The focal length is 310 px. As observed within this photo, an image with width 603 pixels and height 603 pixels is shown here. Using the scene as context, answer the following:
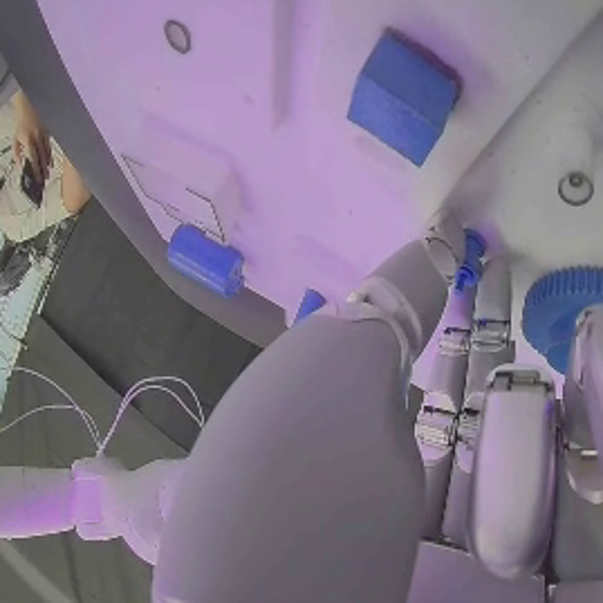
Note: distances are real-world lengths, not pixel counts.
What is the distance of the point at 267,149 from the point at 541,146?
0.110 meters

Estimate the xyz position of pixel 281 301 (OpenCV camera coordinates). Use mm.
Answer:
(-21, 0, 317)

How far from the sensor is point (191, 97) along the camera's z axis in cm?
12.7

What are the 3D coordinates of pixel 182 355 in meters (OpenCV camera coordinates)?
(-0.508, 0.166, 1.268)

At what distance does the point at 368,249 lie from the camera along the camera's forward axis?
15.8cm

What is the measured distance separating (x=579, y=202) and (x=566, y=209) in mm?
24

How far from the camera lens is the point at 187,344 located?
1284 millimetres

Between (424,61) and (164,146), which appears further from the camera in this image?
(164,146)

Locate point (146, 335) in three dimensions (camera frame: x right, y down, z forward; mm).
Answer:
(-658, 92, 1239)

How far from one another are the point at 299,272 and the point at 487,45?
0.188 m

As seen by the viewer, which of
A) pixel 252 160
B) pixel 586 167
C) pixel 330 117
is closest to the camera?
pixel 586 167

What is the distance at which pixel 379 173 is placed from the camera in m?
0.110

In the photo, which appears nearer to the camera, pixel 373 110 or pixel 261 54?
pixel 373 110

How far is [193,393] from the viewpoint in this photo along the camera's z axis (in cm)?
116.7

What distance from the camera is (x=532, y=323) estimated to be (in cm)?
10.7

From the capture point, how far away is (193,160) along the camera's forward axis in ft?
0.540

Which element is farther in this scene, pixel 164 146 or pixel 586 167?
pixel 164 146

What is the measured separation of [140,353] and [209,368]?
303 mm

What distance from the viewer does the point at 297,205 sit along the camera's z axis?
162mm

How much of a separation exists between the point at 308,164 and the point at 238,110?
0.114 feet

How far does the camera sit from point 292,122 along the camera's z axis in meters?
0.117

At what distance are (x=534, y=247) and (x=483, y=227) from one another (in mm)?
22

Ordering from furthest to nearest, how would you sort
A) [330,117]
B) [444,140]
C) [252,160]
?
[252,160]
[330,117]
[444,140]
